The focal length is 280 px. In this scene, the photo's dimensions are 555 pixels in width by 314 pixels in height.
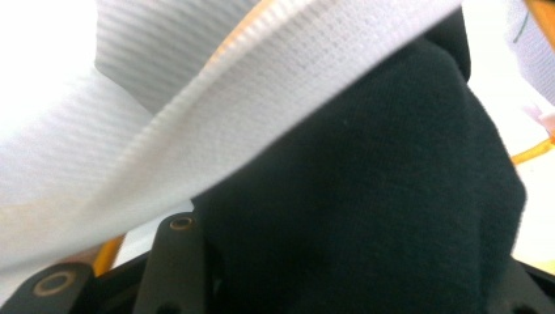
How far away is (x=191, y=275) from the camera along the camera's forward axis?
0.215 ft

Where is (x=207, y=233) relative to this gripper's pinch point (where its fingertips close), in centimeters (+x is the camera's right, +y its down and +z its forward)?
(-2.9, 1.4, -3.5)

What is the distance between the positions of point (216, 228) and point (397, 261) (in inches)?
1.72

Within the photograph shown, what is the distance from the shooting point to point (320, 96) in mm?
61

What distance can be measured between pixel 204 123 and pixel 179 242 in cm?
3.3

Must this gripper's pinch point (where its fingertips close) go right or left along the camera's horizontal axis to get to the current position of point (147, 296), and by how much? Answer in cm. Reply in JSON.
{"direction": "left", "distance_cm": 3.8}

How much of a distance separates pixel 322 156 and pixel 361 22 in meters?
0.03

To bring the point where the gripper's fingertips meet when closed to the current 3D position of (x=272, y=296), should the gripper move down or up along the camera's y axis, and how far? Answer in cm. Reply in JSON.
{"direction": "down", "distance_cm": 2.5}

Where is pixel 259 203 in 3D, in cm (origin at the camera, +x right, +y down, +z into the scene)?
(-0.4, 1.1, 6.7)

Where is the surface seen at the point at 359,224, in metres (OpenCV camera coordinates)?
(0.017, 0.014, 0.059)

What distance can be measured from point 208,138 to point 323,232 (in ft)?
0.11

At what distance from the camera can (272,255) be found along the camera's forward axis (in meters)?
0.07

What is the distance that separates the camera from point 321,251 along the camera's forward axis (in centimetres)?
6.1

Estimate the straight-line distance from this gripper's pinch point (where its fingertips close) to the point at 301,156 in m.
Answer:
0.05

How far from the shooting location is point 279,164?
0.07m

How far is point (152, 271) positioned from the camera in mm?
65

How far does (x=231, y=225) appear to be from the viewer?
0.07m

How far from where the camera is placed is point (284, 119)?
64mm

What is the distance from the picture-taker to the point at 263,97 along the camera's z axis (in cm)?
6.3

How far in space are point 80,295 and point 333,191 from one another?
5.9 centimetres

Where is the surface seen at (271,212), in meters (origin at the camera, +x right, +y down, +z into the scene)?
(-0.001, 0.013, 0.066)

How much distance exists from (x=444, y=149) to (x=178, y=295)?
2.48 inches
